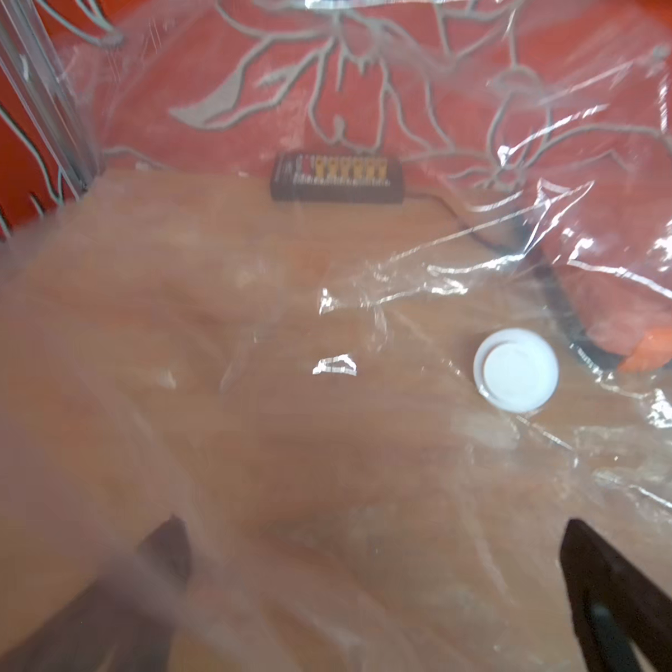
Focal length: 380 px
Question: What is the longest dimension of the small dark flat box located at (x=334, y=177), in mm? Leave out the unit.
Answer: 144

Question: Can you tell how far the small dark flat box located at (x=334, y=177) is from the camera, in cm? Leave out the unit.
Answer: 40.4

